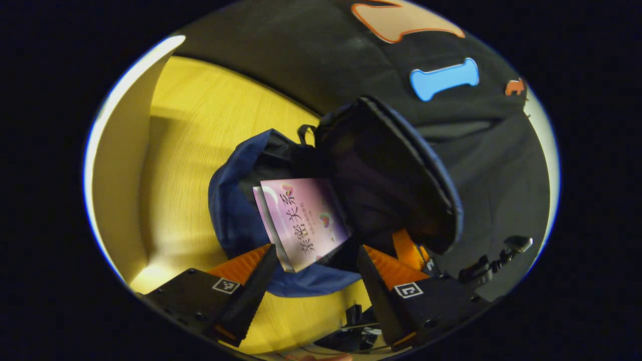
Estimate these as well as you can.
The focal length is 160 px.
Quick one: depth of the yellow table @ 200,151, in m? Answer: roughly 0.206 metres
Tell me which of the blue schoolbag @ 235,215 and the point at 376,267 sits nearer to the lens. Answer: the point at 376,267
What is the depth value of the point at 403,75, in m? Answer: roughly 0.217 metres
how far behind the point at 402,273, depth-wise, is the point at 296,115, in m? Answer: roughly 0.333 metres
